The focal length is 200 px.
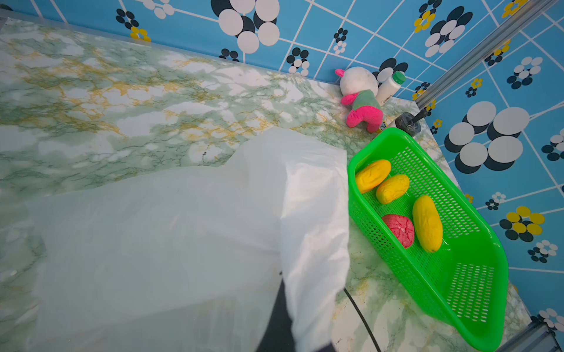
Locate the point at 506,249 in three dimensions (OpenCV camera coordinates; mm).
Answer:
(637, 246, 594)

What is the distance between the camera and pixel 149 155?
0.334 metres

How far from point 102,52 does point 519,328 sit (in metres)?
1.088

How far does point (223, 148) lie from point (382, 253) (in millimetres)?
375

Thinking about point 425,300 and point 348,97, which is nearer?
point 425,300

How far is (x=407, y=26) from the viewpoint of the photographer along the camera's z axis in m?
0.547

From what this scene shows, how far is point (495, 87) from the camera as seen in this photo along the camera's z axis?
625mm

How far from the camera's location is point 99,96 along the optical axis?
1.128ft

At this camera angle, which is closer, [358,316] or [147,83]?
[358,316]

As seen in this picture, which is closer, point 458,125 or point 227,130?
point 227,130

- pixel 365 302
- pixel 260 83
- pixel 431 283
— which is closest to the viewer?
pixel 431 283

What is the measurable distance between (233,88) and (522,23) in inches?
32.65

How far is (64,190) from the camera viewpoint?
0.897ft

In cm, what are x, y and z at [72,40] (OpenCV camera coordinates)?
(-41.5, -21.3, 36.9)

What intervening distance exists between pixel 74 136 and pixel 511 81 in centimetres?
105.4

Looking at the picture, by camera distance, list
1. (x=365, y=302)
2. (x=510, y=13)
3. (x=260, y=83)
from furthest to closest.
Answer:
1. (x=510, y=13)
2. (x=260, y=83)
3. (x=365, y=302)

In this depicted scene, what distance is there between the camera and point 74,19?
0.400 m

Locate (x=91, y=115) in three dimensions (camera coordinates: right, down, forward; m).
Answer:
(-0.336, -0.073, 0.327)

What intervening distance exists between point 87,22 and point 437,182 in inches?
33.15

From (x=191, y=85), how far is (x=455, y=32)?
75.3cm

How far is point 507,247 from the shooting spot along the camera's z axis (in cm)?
59.1

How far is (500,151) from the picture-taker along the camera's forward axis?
24.07 inches

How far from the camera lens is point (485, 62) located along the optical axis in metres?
0.648
